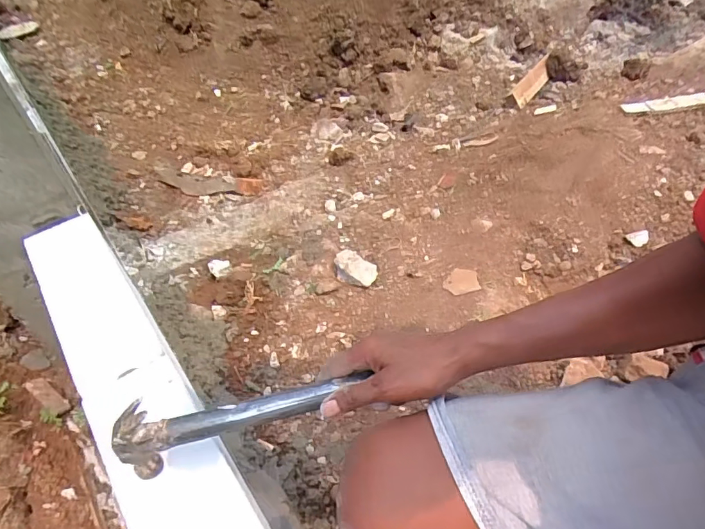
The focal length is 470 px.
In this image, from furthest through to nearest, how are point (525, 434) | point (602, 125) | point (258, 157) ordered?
1. point (258, 157)
2. point (602, 125)
3. point (525, 434)

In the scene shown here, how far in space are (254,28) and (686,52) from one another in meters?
1.316

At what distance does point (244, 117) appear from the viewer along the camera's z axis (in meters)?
1.437

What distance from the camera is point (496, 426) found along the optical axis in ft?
1.246

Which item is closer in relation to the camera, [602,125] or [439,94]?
[602,125]

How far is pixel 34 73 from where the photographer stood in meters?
1.633

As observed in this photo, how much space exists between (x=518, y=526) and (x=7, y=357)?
0.851m

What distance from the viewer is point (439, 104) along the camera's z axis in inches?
56.72

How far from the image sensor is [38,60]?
168.8cm

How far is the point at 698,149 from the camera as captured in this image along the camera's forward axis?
1.026 meters

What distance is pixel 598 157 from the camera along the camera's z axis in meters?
1.056

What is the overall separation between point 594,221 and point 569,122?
0.423 meters

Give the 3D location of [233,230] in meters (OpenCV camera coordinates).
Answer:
(-0.279, -0.079, 1.103)

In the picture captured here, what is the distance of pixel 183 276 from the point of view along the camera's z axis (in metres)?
1.013

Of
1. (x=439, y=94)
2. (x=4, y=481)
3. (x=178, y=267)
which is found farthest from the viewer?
(x=439, y=94)

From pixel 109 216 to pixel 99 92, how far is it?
26.91 inches

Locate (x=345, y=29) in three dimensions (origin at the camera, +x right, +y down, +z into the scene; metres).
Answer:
(-0.023, -0.752, 1.517)

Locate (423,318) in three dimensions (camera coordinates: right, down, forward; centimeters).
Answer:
(13.0, 9.9, 85.6)

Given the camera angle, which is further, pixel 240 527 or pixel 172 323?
pixel 172 323

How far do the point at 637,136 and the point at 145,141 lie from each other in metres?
1.301

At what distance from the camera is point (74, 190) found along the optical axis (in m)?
0.707

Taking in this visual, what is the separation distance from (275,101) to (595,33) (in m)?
1.203

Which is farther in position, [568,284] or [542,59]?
[542,59]
